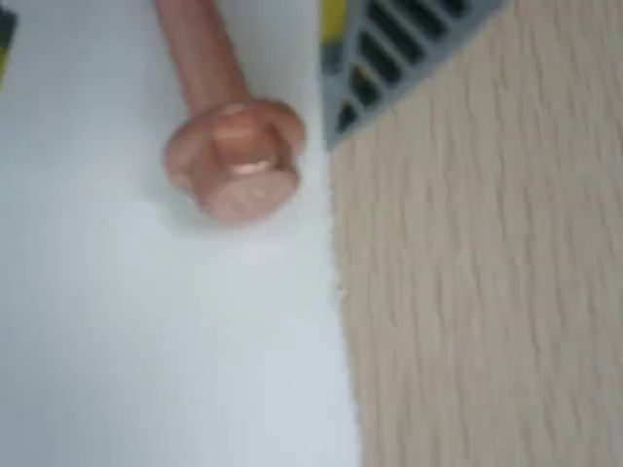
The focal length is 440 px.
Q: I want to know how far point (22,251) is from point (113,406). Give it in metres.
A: 0.062 metres
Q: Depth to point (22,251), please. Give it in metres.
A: 0.146 metres
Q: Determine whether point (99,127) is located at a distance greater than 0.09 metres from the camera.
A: yes
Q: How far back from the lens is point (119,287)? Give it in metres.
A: 0.150 metres
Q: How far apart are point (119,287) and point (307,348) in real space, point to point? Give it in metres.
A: 0.068 metres
